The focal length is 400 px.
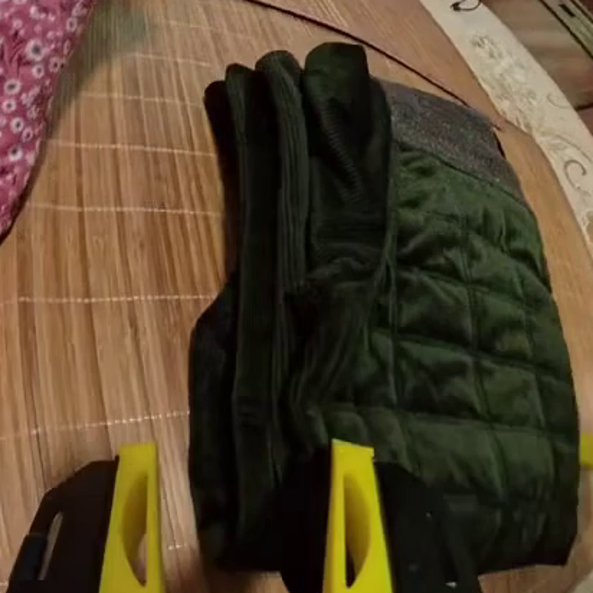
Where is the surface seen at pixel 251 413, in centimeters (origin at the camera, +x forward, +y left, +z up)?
(19.1, 2.2, -5.6)

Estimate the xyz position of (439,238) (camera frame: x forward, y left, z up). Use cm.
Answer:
(29.0, -10.0, 4.6)

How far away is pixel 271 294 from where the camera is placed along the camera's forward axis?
0.727ft

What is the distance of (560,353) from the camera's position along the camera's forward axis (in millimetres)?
295

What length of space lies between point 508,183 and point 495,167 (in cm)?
2.0

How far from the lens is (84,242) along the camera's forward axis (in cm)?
23.8

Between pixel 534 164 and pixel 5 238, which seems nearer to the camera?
pixel 5 238

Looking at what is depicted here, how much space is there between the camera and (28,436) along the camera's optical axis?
169 mm

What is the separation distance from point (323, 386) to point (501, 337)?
0.507ft

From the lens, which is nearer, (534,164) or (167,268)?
(167,268)

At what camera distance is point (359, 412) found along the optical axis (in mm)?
203

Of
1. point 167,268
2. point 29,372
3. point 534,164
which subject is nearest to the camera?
point 29,372

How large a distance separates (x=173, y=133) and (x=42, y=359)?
20.9cm

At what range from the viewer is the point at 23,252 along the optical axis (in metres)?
0.213

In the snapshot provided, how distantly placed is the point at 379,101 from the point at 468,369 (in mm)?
218

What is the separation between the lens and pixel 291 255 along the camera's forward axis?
0.740 feet

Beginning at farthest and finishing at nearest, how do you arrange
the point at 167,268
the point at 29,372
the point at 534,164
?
the point at 534,164 > the point at 167,268 > the point at 29,372

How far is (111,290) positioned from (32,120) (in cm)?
11.6

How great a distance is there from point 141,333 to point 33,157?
12.9 cm

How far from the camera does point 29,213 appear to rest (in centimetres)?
22.5

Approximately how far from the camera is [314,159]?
0.274 m

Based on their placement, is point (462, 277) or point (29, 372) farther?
point (462, 277)

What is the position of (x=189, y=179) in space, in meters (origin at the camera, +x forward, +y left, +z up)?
(0.302, 0.075, 0.091)
